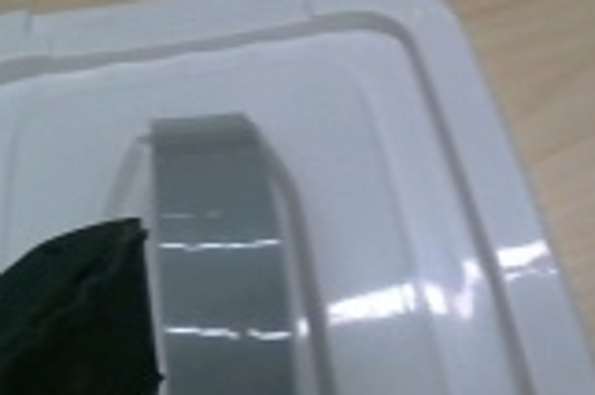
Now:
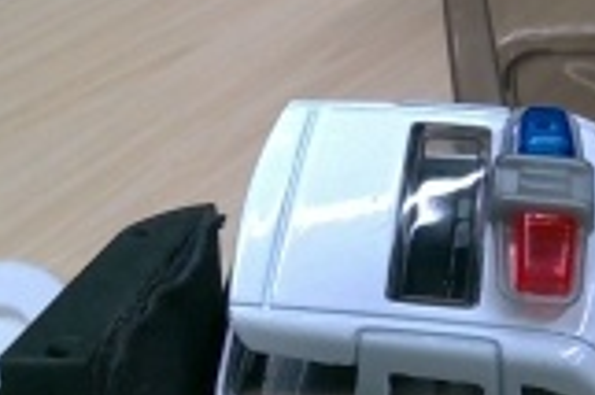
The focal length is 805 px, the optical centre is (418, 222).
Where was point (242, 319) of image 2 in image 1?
out of view
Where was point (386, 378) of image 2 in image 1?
out of view
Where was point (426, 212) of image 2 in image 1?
out of view
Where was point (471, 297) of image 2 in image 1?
out of view
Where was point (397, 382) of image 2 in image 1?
out of view
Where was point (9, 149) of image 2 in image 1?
out of view
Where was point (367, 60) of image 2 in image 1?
out of view
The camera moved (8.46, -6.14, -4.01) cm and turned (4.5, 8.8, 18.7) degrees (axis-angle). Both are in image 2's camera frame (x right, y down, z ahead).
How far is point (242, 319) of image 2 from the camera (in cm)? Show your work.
Match in image 1: out of view, so can't triangulate
Depth by eye ≈ 8.0 cm
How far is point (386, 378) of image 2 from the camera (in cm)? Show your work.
Match in image 1: out of view, so can't triangulate
Depth by eye ≈ 7.8 cm
